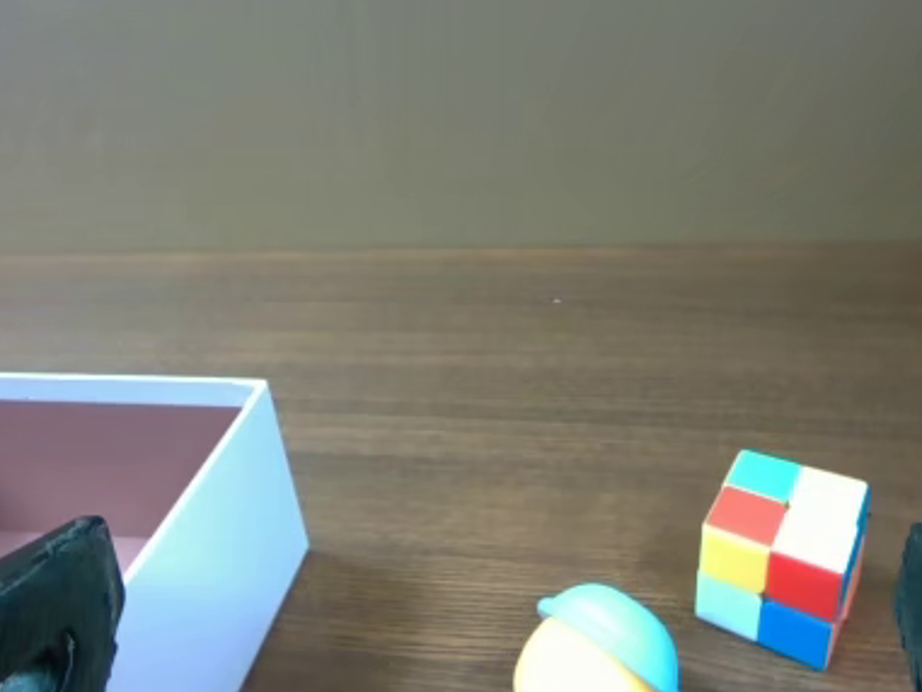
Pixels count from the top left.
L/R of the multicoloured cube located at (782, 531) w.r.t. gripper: right
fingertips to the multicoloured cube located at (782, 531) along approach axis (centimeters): 14.3
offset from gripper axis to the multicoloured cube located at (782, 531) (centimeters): 9.4 to the right / 12.8 down
